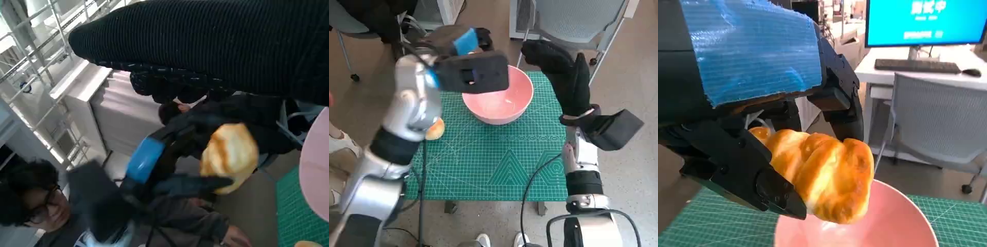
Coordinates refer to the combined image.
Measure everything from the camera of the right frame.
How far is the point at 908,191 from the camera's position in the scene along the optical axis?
4.097 feet

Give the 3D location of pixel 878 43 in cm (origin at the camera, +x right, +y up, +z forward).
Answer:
(27.3, 38.7, 96.2)

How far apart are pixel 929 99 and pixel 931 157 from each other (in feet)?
1.003

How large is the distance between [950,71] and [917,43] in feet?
0.645

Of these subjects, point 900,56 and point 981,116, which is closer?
point 981,116

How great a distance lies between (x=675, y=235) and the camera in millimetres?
344

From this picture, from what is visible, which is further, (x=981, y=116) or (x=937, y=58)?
(x=937, y=58)

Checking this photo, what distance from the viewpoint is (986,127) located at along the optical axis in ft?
2.484

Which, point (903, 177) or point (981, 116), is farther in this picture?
point (903, 177)

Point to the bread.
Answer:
[822,172]

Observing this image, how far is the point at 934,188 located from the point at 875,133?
0.502m

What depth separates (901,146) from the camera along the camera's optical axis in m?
0.978

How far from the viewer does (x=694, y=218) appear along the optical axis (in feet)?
1.222

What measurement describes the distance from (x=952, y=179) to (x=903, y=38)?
997mm

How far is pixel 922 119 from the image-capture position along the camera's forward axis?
841 millimetres

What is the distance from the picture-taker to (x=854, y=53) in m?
2.453

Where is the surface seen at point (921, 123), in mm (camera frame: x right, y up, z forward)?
(421, 7, 853)

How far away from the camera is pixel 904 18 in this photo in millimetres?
896
